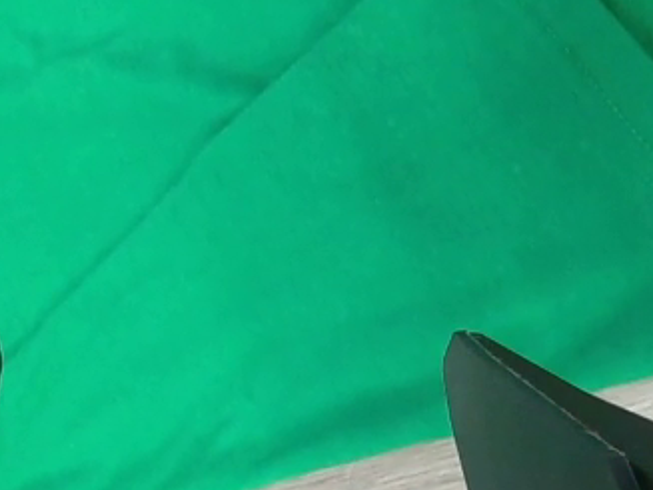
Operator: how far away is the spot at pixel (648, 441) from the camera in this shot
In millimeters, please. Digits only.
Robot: 93
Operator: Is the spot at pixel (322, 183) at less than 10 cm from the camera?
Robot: no
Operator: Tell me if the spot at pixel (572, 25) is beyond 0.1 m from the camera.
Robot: yes
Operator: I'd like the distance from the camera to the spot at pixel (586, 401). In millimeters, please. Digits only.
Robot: 108
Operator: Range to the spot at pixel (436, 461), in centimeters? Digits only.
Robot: 28.4
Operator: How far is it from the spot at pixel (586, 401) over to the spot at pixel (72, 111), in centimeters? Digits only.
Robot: 27.0
